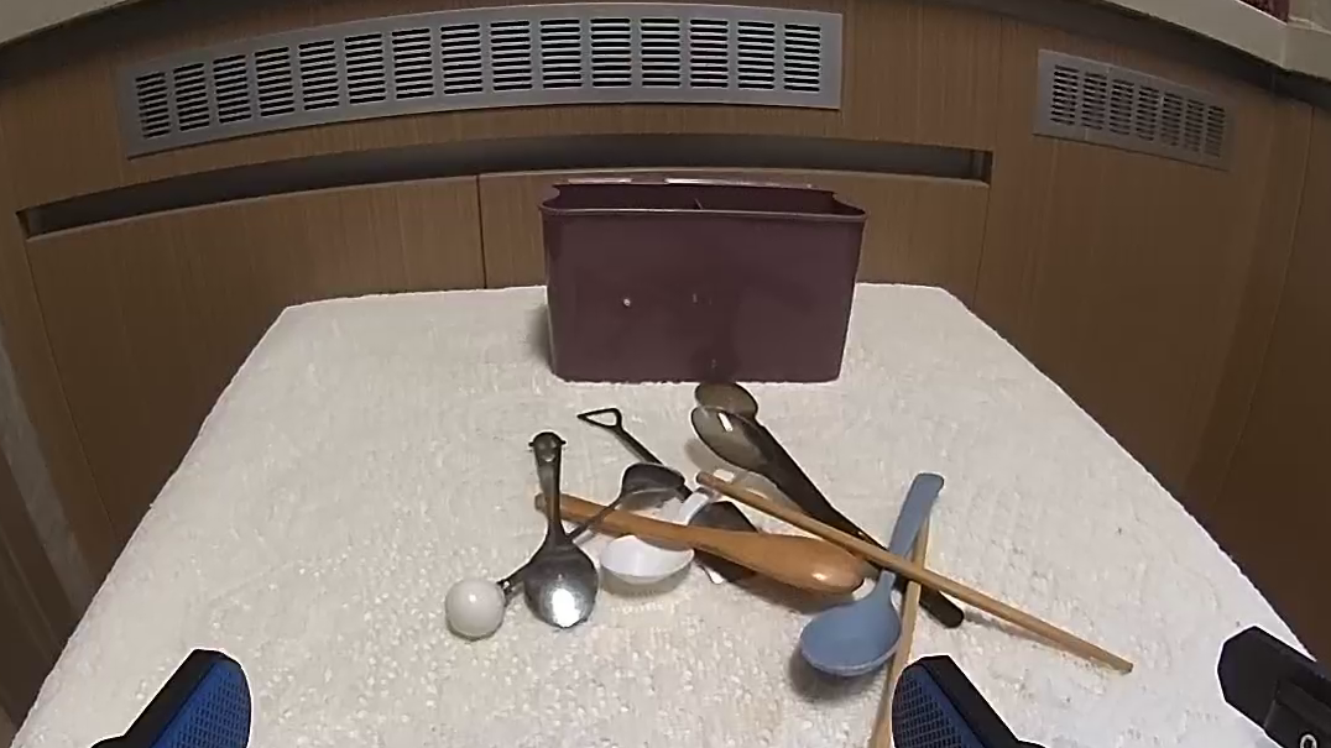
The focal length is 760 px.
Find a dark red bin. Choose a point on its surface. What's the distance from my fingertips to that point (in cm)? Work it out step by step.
Where the fingertips would meet: at (566, 628), depth ≈ 13.1 cm
Dark red bin: at (703, 293), depth ≈ 41.9 cm
Forward = object depth - fingertip depth = 41.9 - 13.1 = 28.8 cm
Right of the fingertips ≈ 7.6 cm
Down from the fingertips ≈ -11.2 cm
Distance = sqrt(forward^2 + right^2 + down^2) = sqrt(28.8^2 + 7.6^2 + (-11.2)^2) = 31.8 cm
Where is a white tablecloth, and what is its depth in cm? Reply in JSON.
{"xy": [369, 460], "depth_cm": 38.1}
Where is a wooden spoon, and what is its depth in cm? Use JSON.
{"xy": [752, 554], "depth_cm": 28.4}
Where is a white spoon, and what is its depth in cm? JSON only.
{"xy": [647, 563], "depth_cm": 29.6}
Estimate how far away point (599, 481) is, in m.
0.360
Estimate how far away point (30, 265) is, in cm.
57.7
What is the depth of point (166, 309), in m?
0.608
